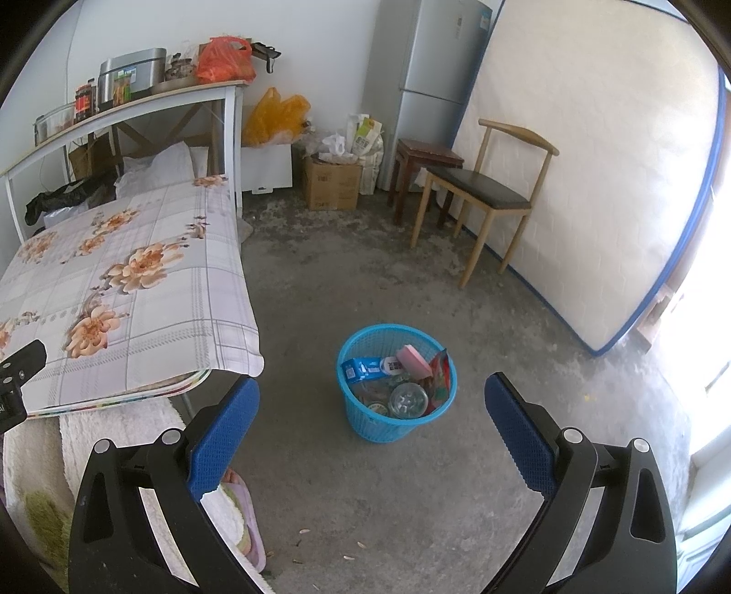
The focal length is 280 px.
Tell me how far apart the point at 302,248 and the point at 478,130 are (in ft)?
3.913

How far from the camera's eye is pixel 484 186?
1002 mm

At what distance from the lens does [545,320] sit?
107.6 centimetres

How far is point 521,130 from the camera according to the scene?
0.930 m

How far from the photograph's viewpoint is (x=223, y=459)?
2.75 inches

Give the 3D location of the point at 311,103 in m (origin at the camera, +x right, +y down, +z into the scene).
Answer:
(-0.445, -1.410, 1.613)

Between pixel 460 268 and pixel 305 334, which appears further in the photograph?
pixel 460 268

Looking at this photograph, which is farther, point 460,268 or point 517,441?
point 460,268

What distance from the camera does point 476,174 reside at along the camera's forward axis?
1147 mm

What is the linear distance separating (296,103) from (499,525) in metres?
2.132

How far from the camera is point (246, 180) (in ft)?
4.562

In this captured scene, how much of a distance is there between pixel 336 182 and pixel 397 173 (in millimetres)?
368

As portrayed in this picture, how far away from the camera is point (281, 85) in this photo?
1.431 metres

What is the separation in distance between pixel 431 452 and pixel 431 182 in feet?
3.309

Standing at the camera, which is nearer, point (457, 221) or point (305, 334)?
point (305, 334)

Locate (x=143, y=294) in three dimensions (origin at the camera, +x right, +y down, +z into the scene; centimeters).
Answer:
(-26.5, -0.8, 24.3)

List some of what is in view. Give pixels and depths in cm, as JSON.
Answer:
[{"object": "dark stool", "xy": [423, 160], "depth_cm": 120.4}, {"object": "blue plastic waste basket", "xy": [396, 422], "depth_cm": 45.8}, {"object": "wooden chair", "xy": [489, 192], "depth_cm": 94.3}, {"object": "cardboard box", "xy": [331, 182], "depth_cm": 137.4}, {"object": "fridge", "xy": [429, 68], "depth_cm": 121.6}, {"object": "leaning mattress", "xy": [594, 160], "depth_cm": 78.8}]

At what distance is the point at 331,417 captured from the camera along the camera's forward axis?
65.2cm
